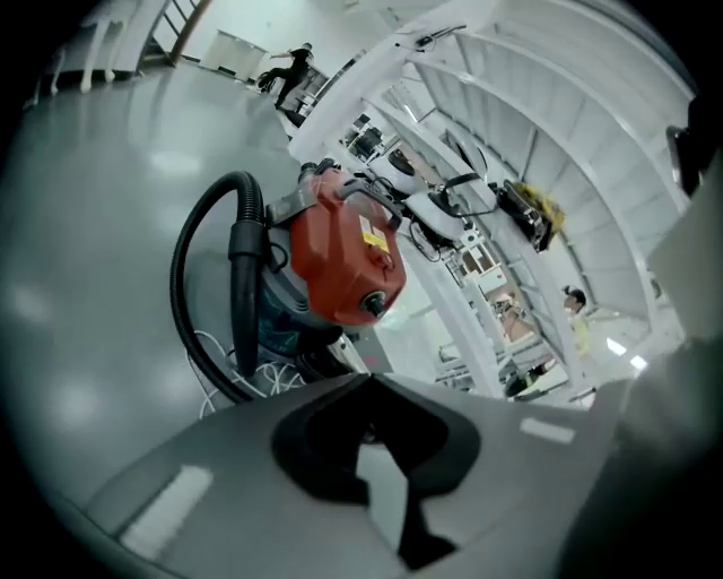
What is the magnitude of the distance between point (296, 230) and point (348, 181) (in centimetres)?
10.6

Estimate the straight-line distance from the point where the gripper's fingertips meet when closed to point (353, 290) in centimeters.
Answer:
12.8

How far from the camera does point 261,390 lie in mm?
372

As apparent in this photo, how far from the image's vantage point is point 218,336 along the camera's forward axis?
366 millimetres

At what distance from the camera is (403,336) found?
121.4 cm

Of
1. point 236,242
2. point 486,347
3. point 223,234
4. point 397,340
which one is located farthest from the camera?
point 397,340

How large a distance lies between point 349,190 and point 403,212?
606mm

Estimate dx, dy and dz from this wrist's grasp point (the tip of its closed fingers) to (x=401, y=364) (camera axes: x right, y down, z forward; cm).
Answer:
(22.1, 42.3, 90.4)

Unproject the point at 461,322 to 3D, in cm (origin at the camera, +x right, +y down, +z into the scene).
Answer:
(40.1, 14.0, 65.2)

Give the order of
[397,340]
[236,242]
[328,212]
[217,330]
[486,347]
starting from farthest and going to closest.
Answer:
1. [397,340]
2. [486,347]
3. [217,330]
4. [328,212]
5. [236,242]

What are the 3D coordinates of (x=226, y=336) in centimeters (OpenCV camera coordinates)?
(-37.7, 12.8, 38.1)

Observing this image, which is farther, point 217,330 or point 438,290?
point 438,290

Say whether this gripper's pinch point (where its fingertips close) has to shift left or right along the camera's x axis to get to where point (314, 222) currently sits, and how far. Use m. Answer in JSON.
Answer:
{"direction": "left", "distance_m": 0.078}

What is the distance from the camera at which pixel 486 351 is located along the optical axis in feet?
2.569

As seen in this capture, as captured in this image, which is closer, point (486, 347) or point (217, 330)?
point (217, 330)

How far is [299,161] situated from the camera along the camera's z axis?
1122 millimetres

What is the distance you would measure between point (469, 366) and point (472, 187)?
69.0 cm

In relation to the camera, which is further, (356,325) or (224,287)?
(224,287)

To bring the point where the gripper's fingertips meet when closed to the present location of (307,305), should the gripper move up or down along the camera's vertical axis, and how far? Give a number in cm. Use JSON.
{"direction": "up", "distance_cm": 3.1}

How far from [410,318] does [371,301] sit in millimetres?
1291

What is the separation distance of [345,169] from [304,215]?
2.849 feet

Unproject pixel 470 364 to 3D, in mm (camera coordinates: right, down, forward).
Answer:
(408, 293, 571)

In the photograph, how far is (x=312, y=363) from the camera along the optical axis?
0.280m

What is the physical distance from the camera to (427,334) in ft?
5.035

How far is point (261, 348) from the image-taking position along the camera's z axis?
36.2 centimetres

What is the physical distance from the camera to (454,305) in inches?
27.79

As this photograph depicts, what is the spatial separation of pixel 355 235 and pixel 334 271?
62 millimetres
